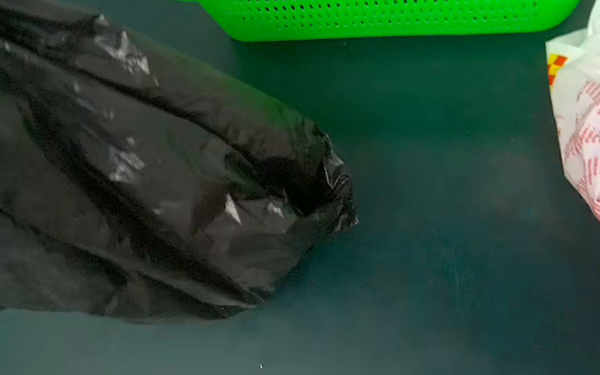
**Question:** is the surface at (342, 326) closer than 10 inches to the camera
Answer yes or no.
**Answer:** no

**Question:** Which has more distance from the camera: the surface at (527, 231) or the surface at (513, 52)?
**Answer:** The more distant is the surface at (513, 52).

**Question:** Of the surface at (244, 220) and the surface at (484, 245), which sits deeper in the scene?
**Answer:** That's the surface at (484, 245).

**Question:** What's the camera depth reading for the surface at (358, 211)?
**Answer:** Roughly 14.2 inches from the viewpoint.

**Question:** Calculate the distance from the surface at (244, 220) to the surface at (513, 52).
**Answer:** Straight line: 10.8 inches.

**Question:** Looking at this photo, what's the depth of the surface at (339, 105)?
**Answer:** It's about 16.0 inches away.

